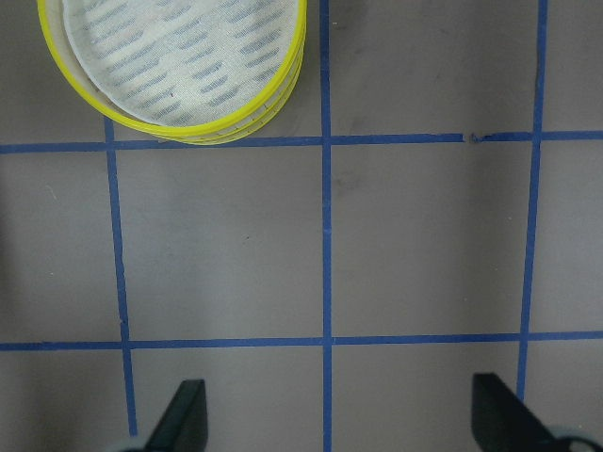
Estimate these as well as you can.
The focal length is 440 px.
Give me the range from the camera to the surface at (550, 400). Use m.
0.540 meters
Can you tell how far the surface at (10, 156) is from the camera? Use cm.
49.2 centimeters
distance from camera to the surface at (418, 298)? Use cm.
52.0 centimeters
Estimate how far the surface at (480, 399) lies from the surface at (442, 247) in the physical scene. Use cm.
38.7 centimeters
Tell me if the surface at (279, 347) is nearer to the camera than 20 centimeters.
no
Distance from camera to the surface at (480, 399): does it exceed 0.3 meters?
no
